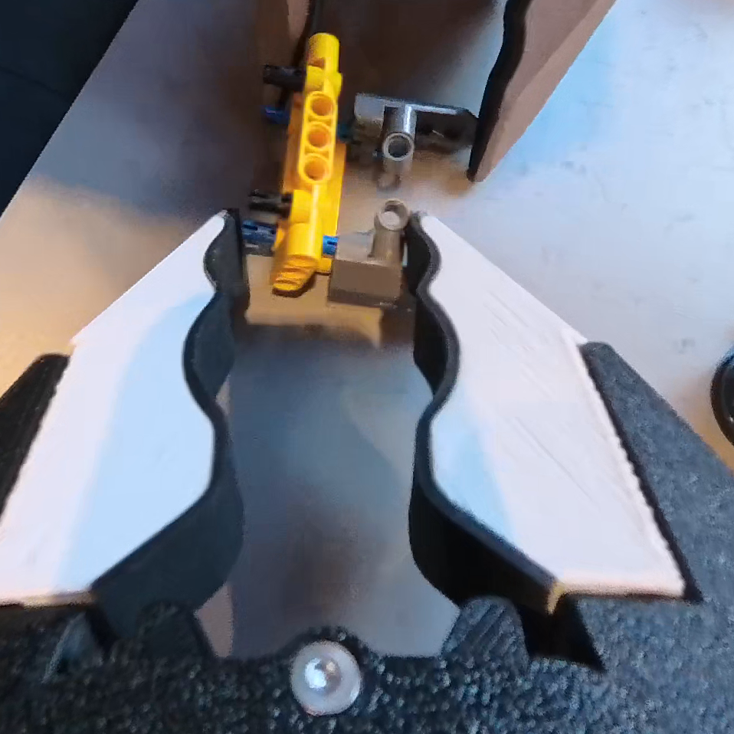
If I'm looking through this camera, how far away is the spot at (44,293) in cm? ~14.9 centimeters
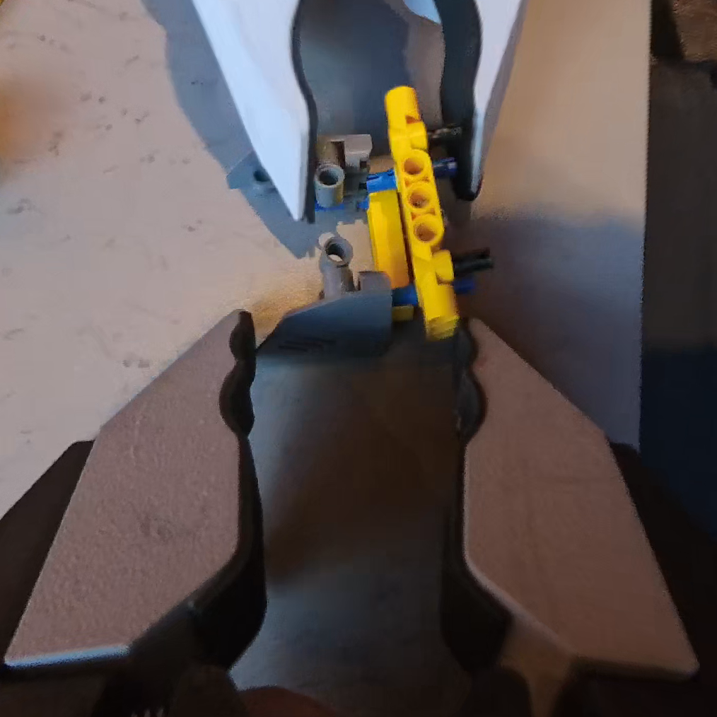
If I'm looking through this camera, how far away is the spot at (640,61) in cm? ~18.8 centimeters
